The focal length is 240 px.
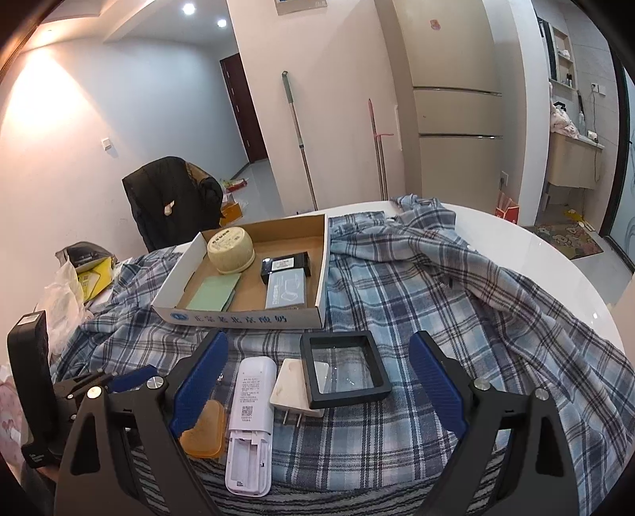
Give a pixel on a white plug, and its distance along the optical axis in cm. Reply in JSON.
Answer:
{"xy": [292, 387], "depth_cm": 19.2}

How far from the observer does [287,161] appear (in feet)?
5.26

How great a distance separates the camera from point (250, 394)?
0.19m

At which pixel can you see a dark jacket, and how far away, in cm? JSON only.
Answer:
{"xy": [171, 199], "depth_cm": 128.5}

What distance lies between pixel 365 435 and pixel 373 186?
1.69 meters

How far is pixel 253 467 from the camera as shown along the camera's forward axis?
0.14m

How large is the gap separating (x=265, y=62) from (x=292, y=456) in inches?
71.48

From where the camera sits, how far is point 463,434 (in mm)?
50

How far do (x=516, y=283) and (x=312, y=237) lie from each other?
302mm

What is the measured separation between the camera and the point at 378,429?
0.17 m

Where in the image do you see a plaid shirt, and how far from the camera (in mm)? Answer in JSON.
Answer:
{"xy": [417, 286], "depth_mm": 278}

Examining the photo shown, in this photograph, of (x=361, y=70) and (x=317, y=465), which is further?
(x=361, y=70)

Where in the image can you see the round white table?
(556, 270)

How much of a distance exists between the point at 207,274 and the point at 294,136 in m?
1.43

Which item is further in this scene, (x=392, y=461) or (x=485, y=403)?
(x=392, y=461)

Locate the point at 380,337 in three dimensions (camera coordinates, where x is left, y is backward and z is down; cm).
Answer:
(-6.3, -22.8, 7.2)

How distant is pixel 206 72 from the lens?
8.499 ft

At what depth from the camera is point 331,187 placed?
169.8 cm

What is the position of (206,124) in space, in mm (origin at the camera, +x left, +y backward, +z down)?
(1548, -2769, -1988)

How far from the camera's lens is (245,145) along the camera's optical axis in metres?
3.95

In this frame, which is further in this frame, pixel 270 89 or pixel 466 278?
pixel 270 89
